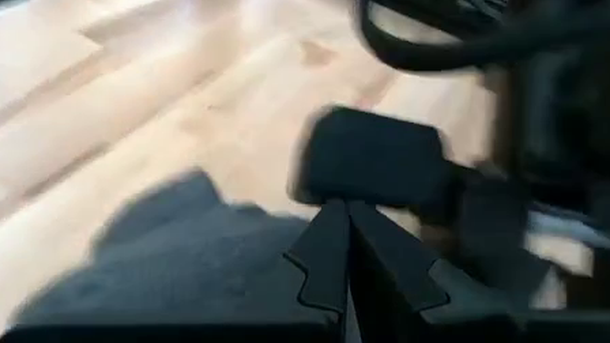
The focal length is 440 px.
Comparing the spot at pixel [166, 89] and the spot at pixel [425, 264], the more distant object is the spot at pixel [166, 89].
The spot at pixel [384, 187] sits 12.7 centimeters from the camera.
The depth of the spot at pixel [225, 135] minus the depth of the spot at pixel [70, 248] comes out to 5.8 centimeters.
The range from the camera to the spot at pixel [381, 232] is 8.5 centimeters.
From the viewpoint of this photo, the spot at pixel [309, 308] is 5.9 centimeters away.
